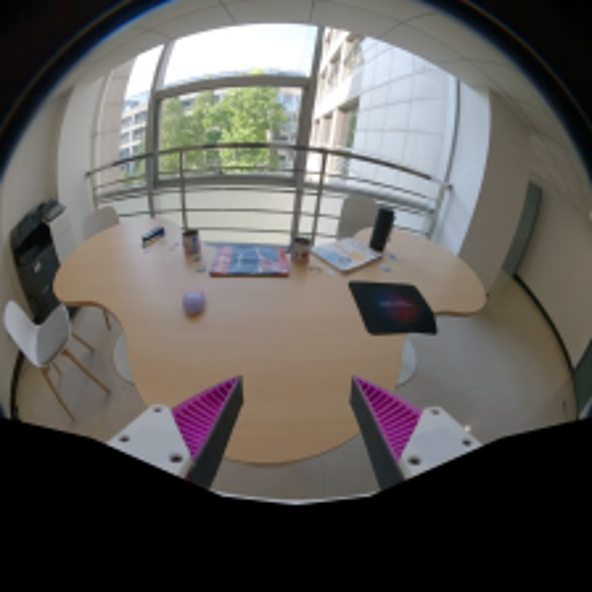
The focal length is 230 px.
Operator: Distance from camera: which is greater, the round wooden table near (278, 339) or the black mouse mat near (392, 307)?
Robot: The black mouse mat.
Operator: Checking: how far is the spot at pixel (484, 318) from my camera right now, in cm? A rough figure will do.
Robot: 197 cm.
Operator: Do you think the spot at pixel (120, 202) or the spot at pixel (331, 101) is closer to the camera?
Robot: The spot at pixel (331, 101).
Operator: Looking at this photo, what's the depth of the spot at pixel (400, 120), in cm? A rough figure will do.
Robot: 223 cm.
